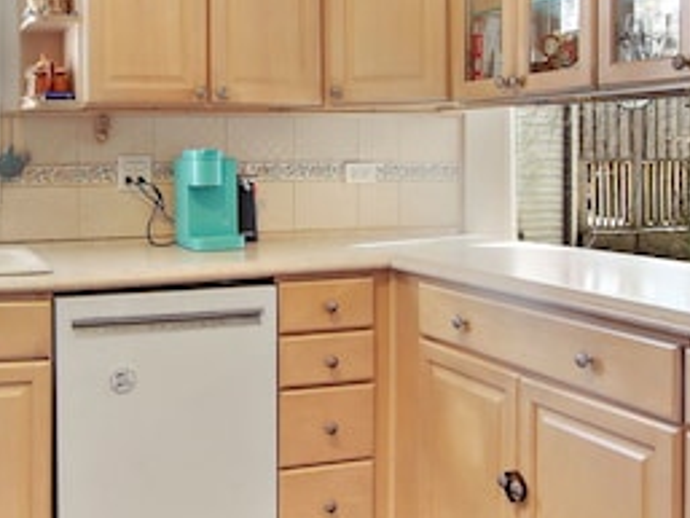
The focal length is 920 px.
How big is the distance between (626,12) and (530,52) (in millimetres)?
359

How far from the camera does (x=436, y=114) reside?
3.37m

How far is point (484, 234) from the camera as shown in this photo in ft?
10.9

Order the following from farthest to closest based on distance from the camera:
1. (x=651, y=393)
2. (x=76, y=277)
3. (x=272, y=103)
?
(x=272, y=103) → (x=76, y=277) → (x=651, y=393)

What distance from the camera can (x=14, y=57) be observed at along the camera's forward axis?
279 cm

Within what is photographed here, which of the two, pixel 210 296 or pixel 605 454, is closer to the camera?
pixel 605 454

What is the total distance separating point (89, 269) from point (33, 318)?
204 millimetres

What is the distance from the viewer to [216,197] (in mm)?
2828

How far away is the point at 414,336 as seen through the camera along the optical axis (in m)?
2.59

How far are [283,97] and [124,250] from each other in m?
0.68

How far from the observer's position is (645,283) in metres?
2.07

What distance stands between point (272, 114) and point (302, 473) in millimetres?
1192

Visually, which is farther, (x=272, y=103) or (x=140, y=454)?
(x=272, y=103)

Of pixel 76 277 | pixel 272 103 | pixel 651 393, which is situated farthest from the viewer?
pixel 272 103

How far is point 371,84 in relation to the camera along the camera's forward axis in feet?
9.46

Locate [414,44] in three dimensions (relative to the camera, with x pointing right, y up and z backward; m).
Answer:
(0.21, 0.67, -2.88)

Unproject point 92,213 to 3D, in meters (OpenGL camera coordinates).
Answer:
(-0.83, 0.15, -2.93)

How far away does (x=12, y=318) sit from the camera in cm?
222

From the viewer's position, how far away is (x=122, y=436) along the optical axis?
2.36 meters

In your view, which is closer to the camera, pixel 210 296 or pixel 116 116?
pixel 210 296

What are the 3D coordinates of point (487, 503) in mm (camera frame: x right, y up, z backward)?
(326, -572, -2340)

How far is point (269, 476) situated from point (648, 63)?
1.42 meters

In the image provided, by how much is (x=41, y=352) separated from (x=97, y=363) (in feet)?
0.47
